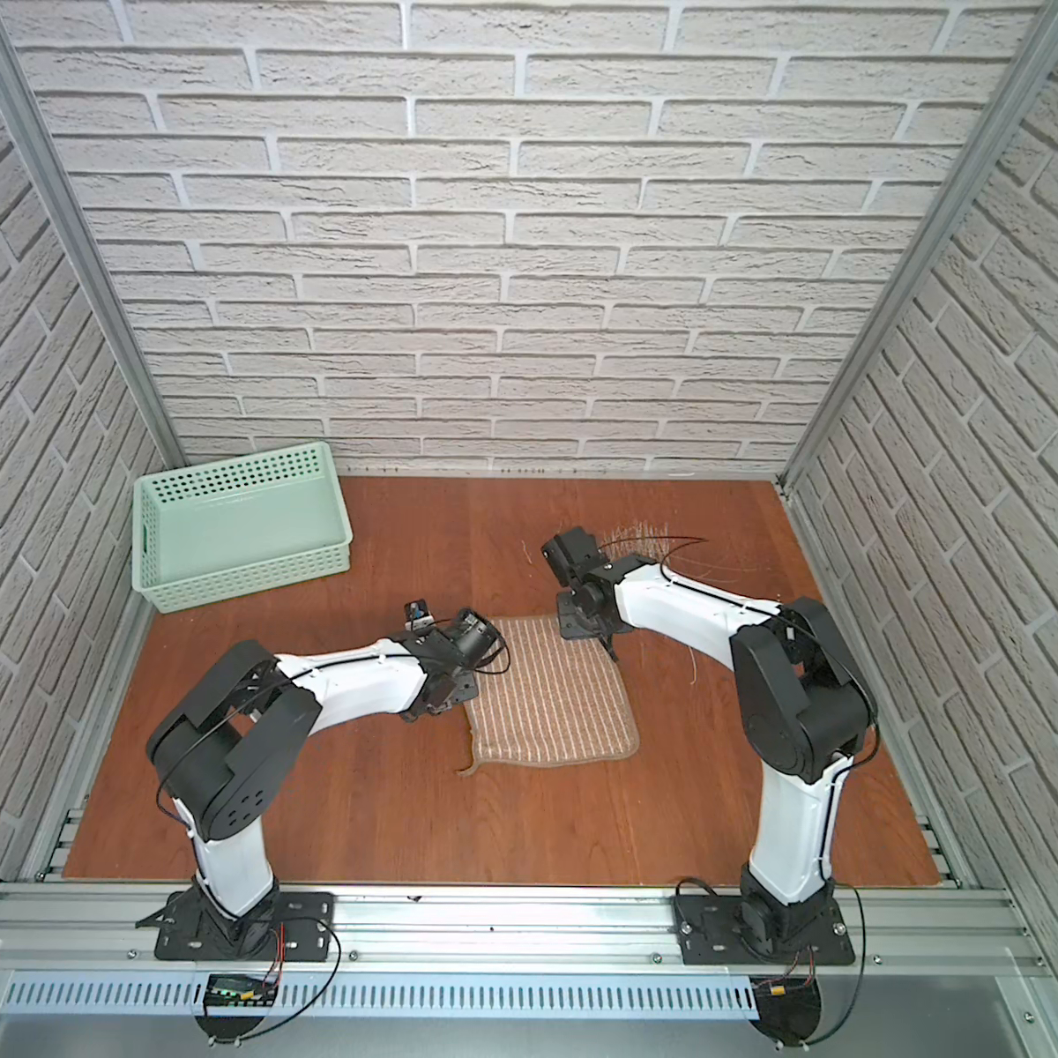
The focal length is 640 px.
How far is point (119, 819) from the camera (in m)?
0.839
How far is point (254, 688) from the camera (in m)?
0.533
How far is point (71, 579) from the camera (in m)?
0.919
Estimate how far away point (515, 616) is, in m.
1.037
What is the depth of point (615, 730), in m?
0.910
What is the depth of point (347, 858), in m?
0.809
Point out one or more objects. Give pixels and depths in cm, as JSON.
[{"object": "aluminium mounting rail", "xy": [512, 943], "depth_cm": 75.4}, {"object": "mint green perforated plastic basket", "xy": [266, 520], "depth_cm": 117.9}]
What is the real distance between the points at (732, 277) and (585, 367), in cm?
25.4
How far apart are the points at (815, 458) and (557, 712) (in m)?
0.714
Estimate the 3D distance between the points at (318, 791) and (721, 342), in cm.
92.9
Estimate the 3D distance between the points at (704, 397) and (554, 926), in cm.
86.5
